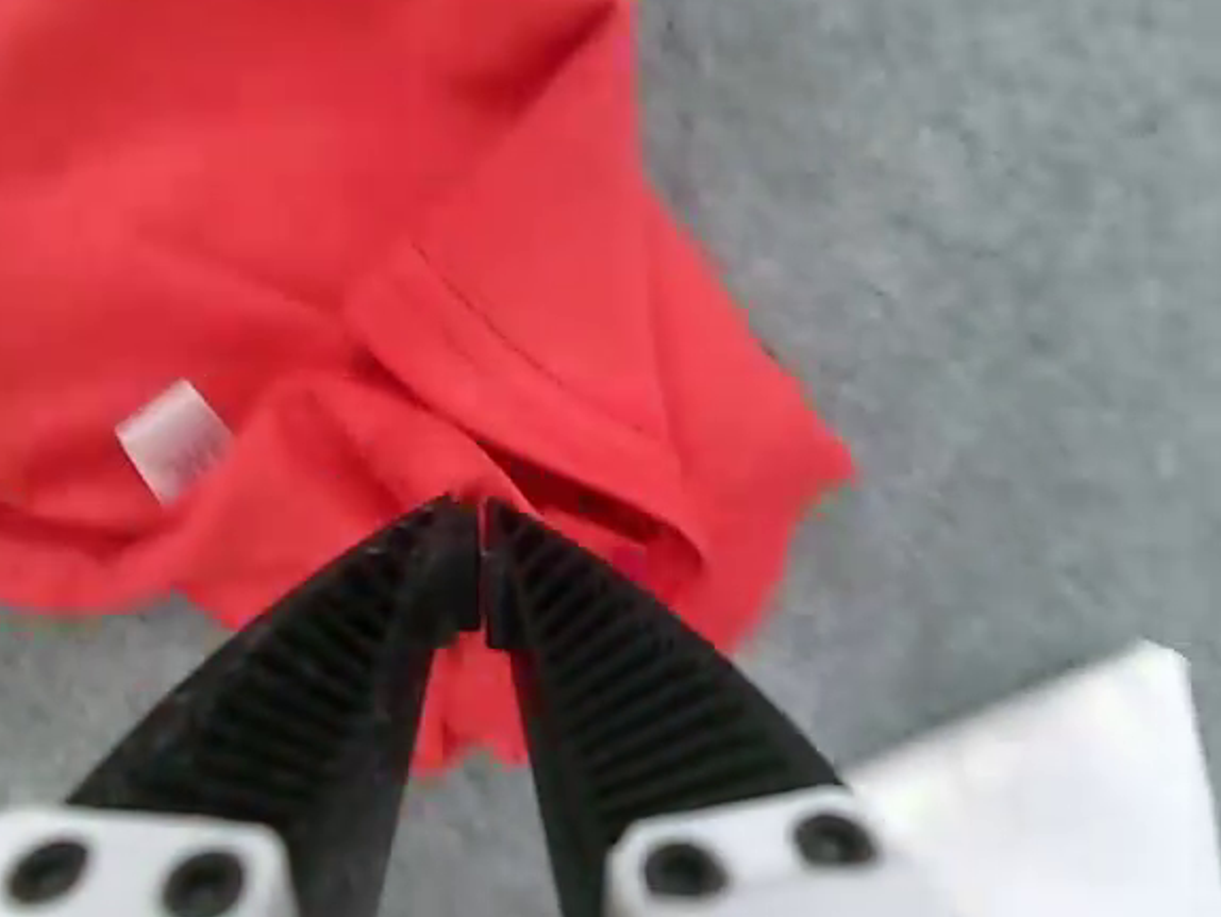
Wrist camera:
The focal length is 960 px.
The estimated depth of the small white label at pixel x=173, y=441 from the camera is 17.6 centimetres.
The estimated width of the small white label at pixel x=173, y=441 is 1.7 centimetres.
